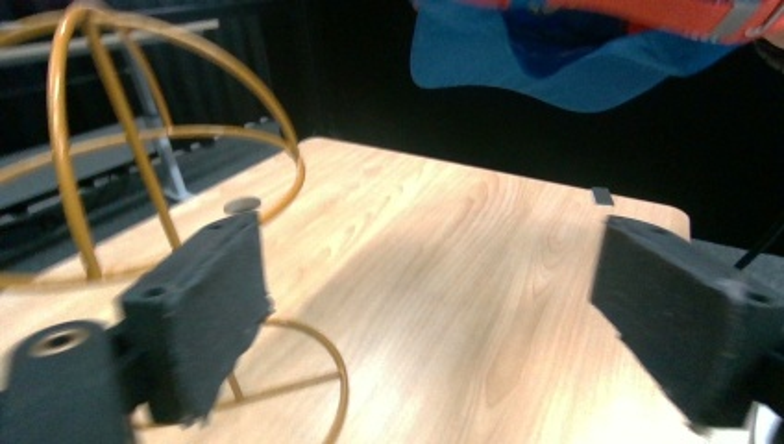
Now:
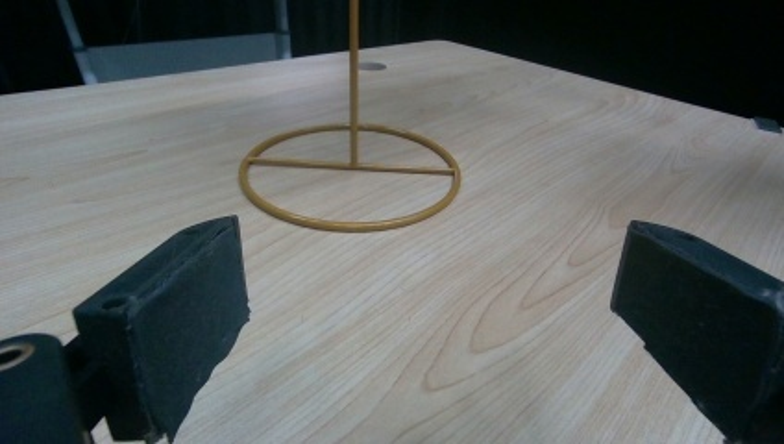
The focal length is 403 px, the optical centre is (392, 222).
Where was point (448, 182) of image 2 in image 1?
[337, 388]
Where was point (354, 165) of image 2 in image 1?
[239, 400]
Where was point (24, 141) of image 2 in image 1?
out of view
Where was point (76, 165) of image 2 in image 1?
out of view
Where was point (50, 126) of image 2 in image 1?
out of view
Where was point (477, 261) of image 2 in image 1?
out of view
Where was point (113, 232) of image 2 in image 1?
out of view
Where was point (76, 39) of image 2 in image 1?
out of view
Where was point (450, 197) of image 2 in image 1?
[339, 419]
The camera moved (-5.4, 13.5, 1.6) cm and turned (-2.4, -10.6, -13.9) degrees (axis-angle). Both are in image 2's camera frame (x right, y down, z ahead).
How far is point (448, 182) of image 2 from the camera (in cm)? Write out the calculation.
In image 1: (337, 388)
Lens distortion: small
Corrected for the turn = (337, 388) rotated by (2.4, 10.6, 13.9) degrees = (376, 358)
Disparity in y = 358 - 182 = 176 px
Pixels from centre = 358 - 222 = 136 px
Depth = (focal length * move down - pixels from centre * move ahead) / disparity = (403 * 13.5 - 136 * 1.6) / 176 = (5440.5 - 217.6) / 176 = 5222.9 / 176 = 29.7 cm
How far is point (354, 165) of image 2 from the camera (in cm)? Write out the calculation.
In image 1: (239, 400)
Lens distortion: small
Corrected for the turn = (239, 400) rotated by (2.4, 10.6, 13.9) degrees = (288, 341)
Disparity in y = 341 - 165 = 176 px
Pixels from centre = 341 - 222 = 119 px
Depth = (focal length * move down - pixels from centre * move ahead) / disparity = (403 * 13.5 - 119 * 1.6) / 176 = (5440.5 - 190.4) / 176 = 5250.1 / 176 = 29.8 cm
